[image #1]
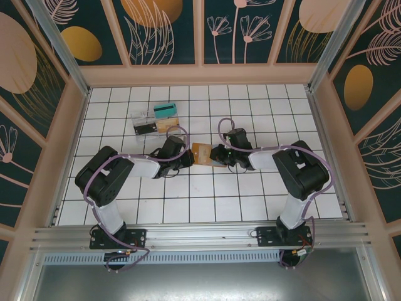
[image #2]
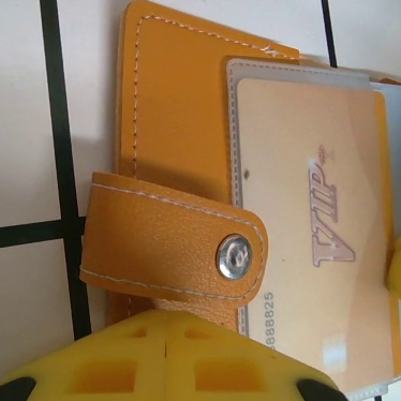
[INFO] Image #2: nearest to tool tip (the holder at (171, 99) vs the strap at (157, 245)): the strap
